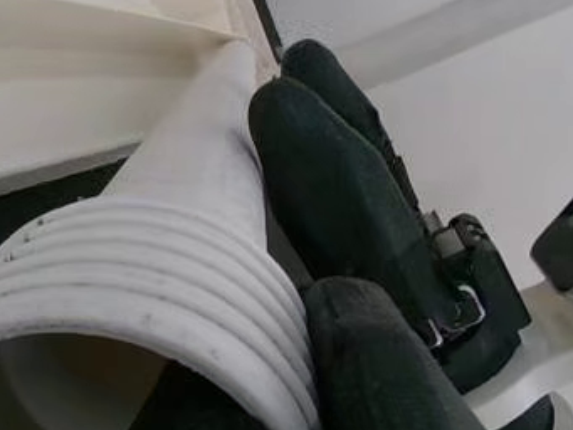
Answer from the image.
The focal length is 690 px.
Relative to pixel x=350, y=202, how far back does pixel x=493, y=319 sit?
5.0 centimeters
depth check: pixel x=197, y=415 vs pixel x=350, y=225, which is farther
pixel x=350, y=225
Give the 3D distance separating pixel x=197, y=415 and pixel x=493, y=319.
16.2 centimeters
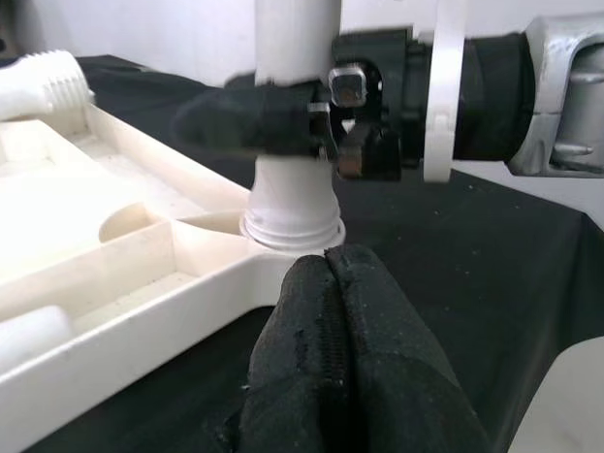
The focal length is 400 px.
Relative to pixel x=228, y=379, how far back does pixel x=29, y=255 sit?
4.5 centimeters
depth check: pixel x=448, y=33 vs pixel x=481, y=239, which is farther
pixel x=481, y=239
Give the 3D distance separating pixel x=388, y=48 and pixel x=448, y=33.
2.0 centimeters
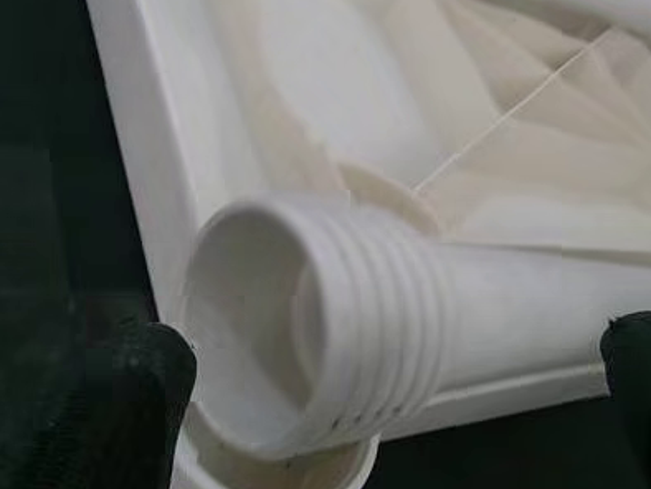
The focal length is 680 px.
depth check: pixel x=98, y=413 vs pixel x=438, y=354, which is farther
pixel x=438, y=354
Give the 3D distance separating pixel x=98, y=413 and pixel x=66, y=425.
0.4 centimeters
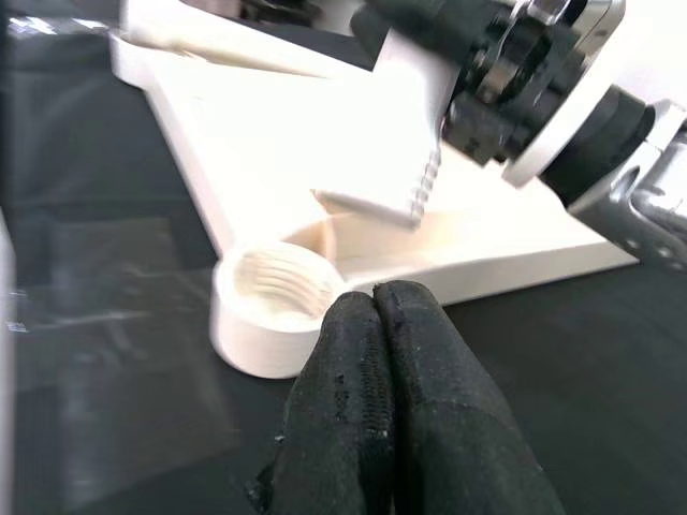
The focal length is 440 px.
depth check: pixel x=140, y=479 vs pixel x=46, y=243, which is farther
pixel x=46, y=243
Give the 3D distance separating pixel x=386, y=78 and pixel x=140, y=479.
16.9 centimeters
